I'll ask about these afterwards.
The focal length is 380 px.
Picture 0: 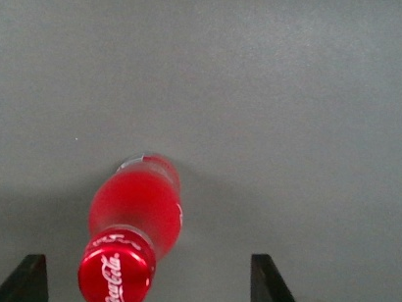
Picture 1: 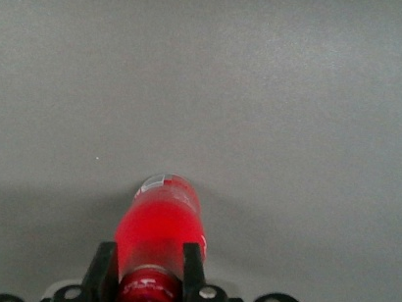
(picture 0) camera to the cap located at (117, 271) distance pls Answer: About 12.7 cm.
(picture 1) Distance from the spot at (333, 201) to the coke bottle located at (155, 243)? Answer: About 21.3 cm.
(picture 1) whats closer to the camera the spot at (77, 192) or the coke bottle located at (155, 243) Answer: The coke bottle located at (155, 243).
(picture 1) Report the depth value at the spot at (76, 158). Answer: About 30.7 cm.
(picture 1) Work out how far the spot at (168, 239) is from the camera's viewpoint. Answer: About 16.8 cm.
